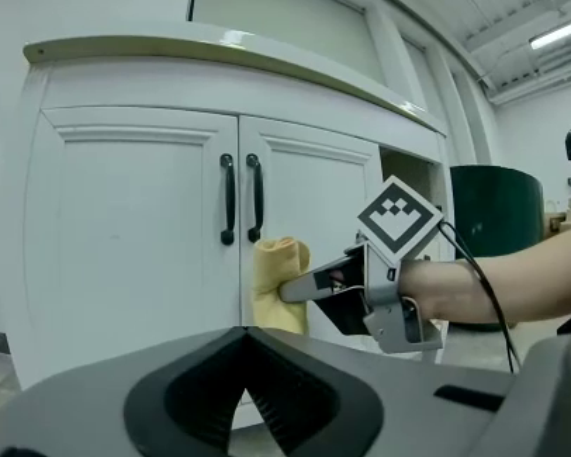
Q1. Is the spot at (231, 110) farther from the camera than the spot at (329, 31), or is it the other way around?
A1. The spot at (329, 31).

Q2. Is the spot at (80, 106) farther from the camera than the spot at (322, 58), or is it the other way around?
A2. The spot at (322, 58).

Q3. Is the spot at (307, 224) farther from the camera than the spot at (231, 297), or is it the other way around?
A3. The spot at (307, 224).

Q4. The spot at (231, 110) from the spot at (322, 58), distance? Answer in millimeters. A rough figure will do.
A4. 217 millimeters.

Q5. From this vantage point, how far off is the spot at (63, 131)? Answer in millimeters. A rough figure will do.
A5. 166 millimeters.

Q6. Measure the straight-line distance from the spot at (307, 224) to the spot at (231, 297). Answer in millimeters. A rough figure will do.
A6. 157 millimeters.

